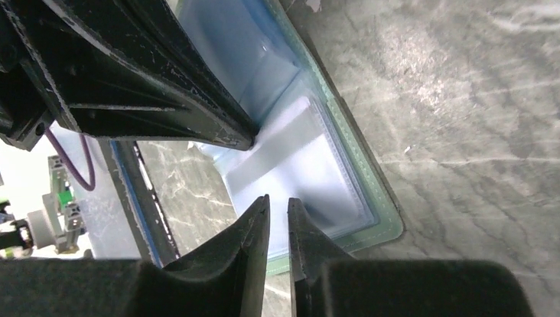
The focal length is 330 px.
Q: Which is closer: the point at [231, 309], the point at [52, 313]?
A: The point at [52, 313].
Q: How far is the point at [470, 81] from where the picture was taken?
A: 94 mm.
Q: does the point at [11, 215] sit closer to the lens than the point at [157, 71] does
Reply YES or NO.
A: NO.
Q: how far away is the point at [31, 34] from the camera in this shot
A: 110 mm.
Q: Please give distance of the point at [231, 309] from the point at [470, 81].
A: 87 mm.
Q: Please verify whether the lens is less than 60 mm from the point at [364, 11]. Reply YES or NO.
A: NO.
